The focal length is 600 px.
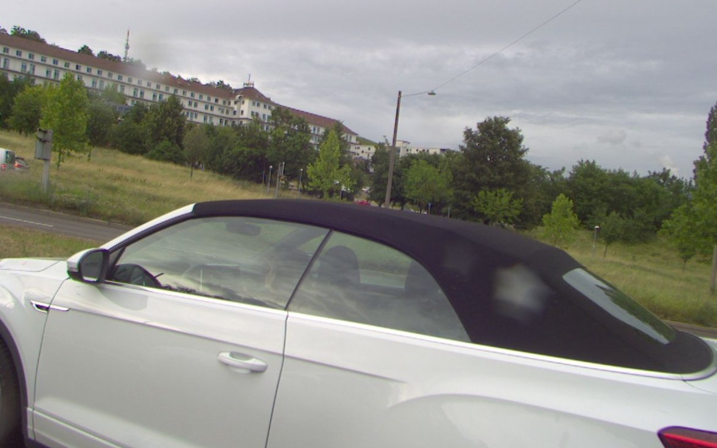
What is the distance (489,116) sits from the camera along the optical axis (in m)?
79.2

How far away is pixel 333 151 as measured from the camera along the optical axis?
156 ft

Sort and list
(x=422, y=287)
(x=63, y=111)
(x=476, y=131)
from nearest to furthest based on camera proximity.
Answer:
(x=422, y=287), (x=63, y=111), (x=476, y=131)

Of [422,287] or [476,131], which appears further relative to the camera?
[476,131]

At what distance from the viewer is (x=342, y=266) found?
2420 mm

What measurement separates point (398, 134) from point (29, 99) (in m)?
55.5

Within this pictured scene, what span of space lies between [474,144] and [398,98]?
3825 cm

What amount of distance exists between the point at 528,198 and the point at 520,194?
127 inches

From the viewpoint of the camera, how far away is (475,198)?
235 ft

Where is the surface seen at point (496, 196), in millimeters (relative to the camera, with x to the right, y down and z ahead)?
(17625, -3426, 77850)

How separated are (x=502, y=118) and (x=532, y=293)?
79.9 m

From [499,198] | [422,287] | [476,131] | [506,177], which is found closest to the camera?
[422,287]

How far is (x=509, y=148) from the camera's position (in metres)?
77.7

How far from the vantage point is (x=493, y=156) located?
7669 cm

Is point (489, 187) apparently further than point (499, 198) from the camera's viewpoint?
Yes

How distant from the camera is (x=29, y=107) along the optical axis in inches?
2929

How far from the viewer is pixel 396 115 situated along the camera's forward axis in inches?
1738

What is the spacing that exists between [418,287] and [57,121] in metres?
46.3

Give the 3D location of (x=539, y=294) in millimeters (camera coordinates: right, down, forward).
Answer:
(588, 218, 1987)

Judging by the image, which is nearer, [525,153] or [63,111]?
[63,111]

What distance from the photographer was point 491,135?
260ft

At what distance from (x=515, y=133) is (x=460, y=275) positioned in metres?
81.8

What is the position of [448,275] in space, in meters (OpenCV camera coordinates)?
(0.31, 0.17, 2.07)
